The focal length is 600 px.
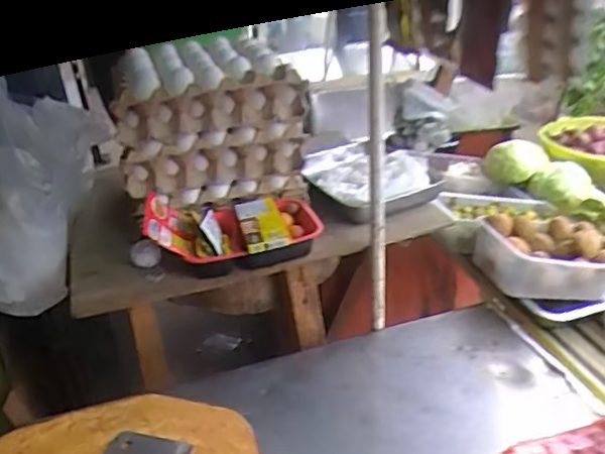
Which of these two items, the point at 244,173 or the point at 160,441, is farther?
the point at 244,173

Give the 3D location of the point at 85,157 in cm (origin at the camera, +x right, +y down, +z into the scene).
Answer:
(-39.0, -12.4, 108.5)

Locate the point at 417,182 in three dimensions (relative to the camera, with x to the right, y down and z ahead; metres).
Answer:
(0.196, -0.076, 1.028)

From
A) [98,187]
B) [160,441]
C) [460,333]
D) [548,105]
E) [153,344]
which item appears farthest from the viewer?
[548,105]

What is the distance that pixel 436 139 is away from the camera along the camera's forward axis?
1.42m

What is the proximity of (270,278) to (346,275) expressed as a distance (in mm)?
234

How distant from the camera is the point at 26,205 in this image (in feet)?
3.05

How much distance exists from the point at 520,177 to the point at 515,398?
593 mm

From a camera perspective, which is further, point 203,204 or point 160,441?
point 203,204

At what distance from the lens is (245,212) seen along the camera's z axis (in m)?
0.97

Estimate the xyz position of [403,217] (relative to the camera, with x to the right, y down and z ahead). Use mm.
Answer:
(170, -16, 1011)

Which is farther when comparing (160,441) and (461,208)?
(461,208)

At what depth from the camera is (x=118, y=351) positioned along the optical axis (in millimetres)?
1282

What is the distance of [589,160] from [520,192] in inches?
7.23

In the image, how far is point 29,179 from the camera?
3.091 feet

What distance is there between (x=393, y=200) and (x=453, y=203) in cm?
18.6

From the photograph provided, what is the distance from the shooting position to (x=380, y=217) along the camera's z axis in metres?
0.90

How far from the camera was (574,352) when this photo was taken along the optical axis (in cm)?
92.3

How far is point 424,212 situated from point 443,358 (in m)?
0.25

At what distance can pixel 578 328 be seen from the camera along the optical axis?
3.088 feet

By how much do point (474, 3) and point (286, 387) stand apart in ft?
1.89

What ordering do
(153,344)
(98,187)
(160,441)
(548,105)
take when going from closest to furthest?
(160,441) → (98,187) → (153,344) → (548,105)

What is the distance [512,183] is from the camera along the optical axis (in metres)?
1.29
